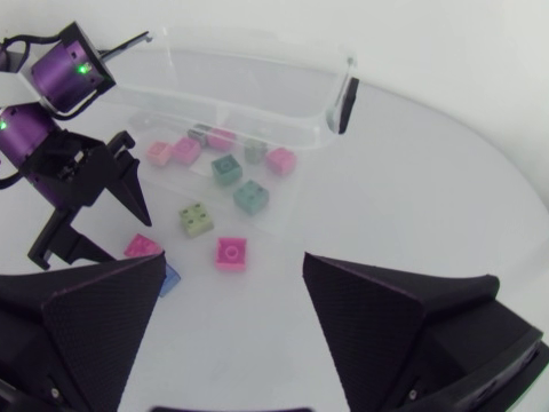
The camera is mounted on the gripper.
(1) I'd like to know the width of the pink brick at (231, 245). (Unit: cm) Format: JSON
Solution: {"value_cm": 3.0}
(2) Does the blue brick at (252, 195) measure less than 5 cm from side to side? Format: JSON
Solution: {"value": true}
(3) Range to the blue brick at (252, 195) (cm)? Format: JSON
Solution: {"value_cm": 30.8}
